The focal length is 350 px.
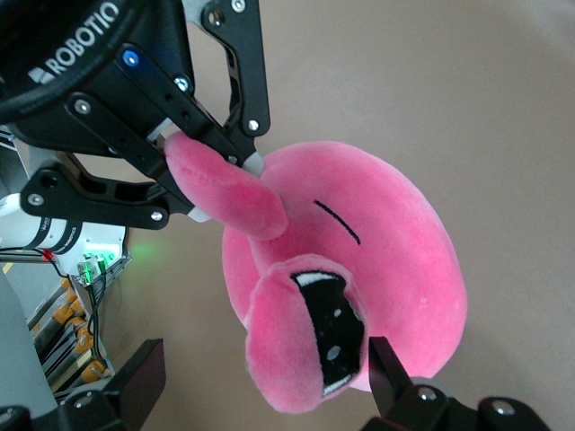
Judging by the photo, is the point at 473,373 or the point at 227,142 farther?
the point at 473,373

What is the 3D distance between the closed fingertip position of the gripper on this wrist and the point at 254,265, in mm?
39

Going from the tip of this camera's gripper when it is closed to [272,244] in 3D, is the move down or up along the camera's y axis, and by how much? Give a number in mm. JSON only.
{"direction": "up", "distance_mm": 47}

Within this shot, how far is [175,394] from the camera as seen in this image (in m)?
0.733

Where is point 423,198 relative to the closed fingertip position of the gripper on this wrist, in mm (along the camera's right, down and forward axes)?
(77, -69, 9)

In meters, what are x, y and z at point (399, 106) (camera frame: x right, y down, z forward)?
(0.194, -0.196, 0.613)

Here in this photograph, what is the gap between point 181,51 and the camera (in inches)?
5.01

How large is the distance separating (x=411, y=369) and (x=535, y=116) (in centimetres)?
52.6

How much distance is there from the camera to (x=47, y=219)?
0.696 m

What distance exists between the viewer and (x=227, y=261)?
20.0 cm

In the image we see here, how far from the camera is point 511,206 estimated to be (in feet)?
1.702

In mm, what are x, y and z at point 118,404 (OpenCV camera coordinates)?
(-56, 61, 112)

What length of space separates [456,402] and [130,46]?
158mm

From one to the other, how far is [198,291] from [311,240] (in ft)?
2.090

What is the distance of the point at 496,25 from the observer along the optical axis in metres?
0.562

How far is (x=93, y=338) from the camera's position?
83.5 centimetres

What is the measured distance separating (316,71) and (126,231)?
58.9cm

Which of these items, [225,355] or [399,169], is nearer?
[399,169]

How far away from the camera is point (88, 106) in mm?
124

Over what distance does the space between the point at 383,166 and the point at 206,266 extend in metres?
0.627

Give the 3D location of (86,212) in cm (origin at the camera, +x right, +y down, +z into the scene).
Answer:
(-9.2, -0.2, 15.6)

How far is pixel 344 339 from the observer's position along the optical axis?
139 millimetres

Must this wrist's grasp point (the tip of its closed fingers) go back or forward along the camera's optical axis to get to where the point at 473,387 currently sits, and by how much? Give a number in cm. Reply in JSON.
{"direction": "forward", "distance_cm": 34.4}

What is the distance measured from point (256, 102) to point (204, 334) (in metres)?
0.662

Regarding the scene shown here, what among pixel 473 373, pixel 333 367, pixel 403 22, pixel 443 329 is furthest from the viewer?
pixel 403 22

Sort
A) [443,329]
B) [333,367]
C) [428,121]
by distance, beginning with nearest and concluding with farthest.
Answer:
[333,367] < [443,329] < [428,121]

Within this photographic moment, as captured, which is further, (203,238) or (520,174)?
(203,238)
